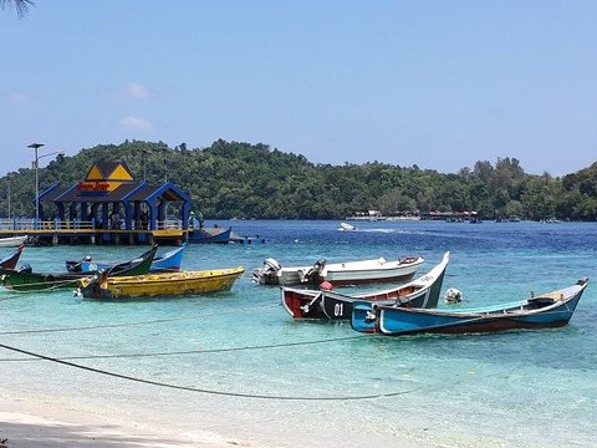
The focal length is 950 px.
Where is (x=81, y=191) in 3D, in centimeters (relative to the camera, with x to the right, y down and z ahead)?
(-1665, -253, 7298)

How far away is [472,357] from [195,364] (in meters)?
5.82

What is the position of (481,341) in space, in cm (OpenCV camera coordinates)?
(429, 275, 2213)

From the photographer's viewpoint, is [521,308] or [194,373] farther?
[521,308]

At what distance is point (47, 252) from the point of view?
6511 centimetres

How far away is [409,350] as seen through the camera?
20.7m

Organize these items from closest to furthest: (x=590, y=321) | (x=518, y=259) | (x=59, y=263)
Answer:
(x=590, y=321)
(x=59, y=263)
(x=518, y=259)

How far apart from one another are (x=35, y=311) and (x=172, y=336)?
743cm

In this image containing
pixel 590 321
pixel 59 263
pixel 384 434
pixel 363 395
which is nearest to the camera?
pixel 384 434

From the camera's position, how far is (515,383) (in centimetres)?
1745

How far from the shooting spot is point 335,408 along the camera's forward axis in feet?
49.7

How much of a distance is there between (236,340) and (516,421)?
9.86m

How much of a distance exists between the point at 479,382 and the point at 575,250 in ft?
208

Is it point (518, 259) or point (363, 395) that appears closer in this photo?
point (363, 395)

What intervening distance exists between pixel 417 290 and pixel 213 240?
5392cm

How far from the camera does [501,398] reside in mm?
16050

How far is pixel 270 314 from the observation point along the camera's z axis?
28.2 metres

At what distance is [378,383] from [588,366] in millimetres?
5081

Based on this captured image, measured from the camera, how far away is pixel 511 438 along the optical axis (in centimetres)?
1328

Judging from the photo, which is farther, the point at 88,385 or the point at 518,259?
the point at 518,259

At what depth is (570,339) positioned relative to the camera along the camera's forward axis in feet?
76.3

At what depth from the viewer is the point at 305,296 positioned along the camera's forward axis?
25390mm

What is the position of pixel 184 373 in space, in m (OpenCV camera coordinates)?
(-2.18, 2.87, 18.20)
